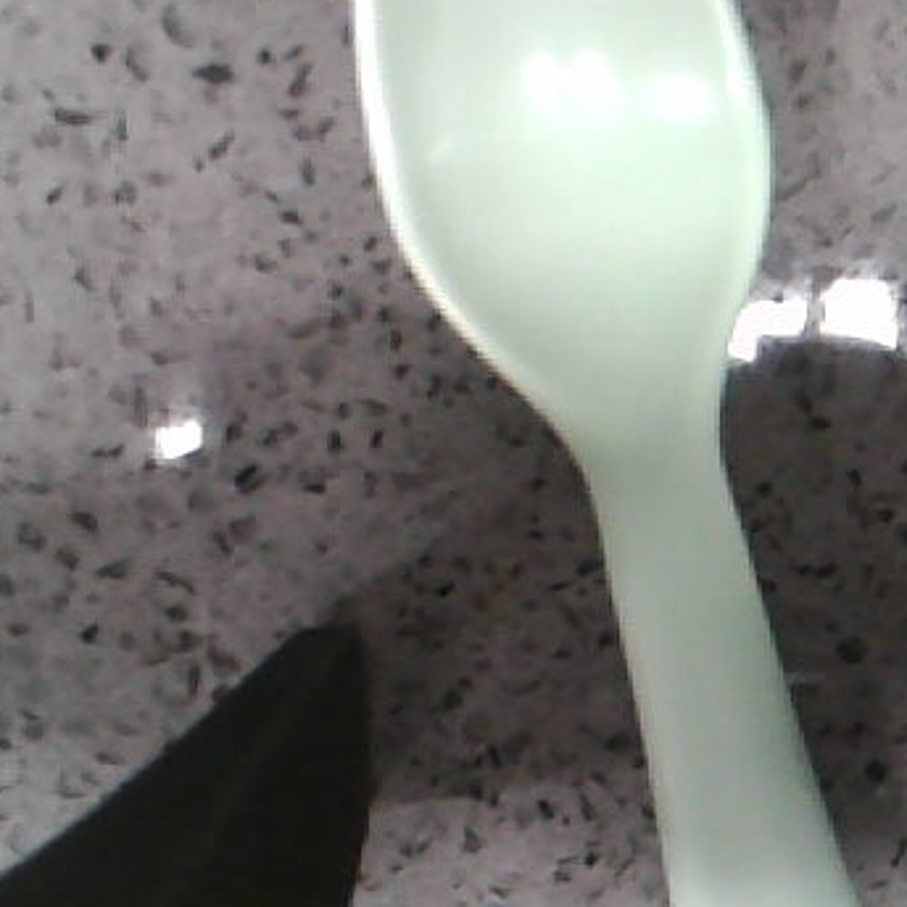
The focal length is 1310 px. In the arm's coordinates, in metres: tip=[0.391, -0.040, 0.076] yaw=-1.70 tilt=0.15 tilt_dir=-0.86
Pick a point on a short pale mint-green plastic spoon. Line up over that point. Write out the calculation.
Short pale mint-green plastic spoon: at (562, 104)
Going straight down, the gripper lands at: (641, 668)
Gap right in the image ≈ -0.008 m
Gap up in the image ≈ 0.053 m
Image right, in the arm's axes = (cos(yaw), sin(yaw)) = (cos(-1.70), sin(-1.70)) = (-0.129, -0.992)
Image up, in the arm's axes = (-sin(yaw), cos(yaw)) = (0.992, -0.129)
Move = gap right × image right + gap up × image up = -0.008 × (-0.129, -0.992) + 0.053 × (0.992, -0.129) = (0.054, 0.001) m
New position = tip + move = (0.391, -0.040) + (0.054, 0.001) = (0.445, -0.039) m
Distance to move = √(0.054² + 0.001²) = 0.054 m
Lined up to begin with (within 0.02 m)? 0.054 ≥ 0.02, so no
